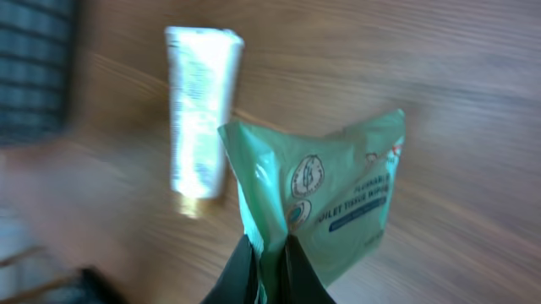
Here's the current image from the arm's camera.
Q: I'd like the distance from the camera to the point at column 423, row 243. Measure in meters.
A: 0.247 m.
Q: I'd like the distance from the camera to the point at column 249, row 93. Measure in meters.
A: 0.319 m.
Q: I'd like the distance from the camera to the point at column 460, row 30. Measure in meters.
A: 0.225 m.
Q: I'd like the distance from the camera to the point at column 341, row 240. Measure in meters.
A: 0.142 m.
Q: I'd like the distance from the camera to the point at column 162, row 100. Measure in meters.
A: 0.384 m.
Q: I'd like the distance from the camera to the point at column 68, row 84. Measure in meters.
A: 0.449 m.
